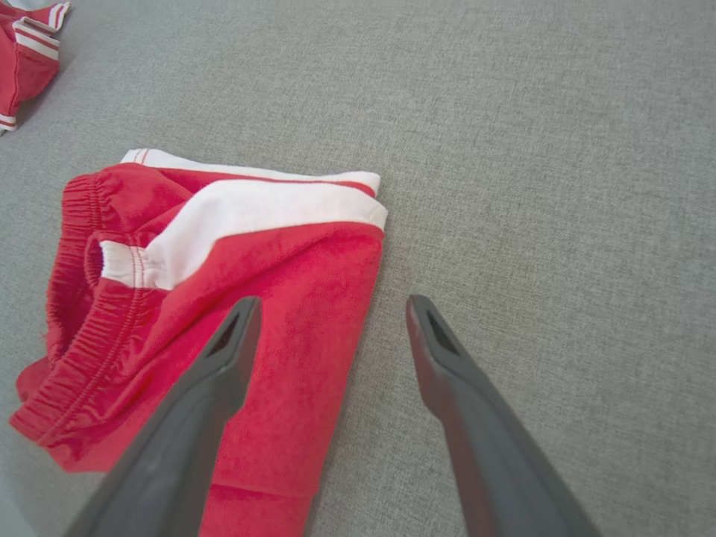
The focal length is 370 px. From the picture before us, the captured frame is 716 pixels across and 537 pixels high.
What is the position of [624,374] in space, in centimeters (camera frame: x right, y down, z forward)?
(9.4, 3.8, 13.0)

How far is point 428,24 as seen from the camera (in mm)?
212

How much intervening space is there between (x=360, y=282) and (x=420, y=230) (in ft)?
0.13

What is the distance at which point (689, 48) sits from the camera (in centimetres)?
17.2

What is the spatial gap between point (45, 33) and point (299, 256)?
0.36 m

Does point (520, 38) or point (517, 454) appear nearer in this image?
point (517, 454)

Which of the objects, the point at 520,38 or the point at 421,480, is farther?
the point at 520,38

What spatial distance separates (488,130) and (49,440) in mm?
228

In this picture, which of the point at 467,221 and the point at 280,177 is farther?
the point at 280,177

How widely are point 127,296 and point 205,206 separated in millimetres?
51

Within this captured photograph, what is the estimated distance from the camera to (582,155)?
0.524 feet

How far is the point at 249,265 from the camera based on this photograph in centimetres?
13.2

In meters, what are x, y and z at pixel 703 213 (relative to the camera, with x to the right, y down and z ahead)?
(0.135, -0.021, 0.142)

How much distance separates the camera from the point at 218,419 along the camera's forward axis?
0.07 metres

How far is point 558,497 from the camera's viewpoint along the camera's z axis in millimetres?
56

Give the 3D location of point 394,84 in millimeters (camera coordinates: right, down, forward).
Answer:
(20, -99, 197)

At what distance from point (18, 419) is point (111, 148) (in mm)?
174

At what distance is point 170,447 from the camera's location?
61 mm

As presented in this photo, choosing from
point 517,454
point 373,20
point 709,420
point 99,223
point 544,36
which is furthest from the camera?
point 373,20

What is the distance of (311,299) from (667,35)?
21.7cm

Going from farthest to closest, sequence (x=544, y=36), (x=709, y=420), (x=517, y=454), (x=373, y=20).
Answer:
(x=373, y=20) > (x=544, y=36) > (x=709, y=420) > (x=517, y=454)

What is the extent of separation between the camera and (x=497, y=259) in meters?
0.15

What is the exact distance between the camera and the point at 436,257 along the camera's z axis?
0.16m
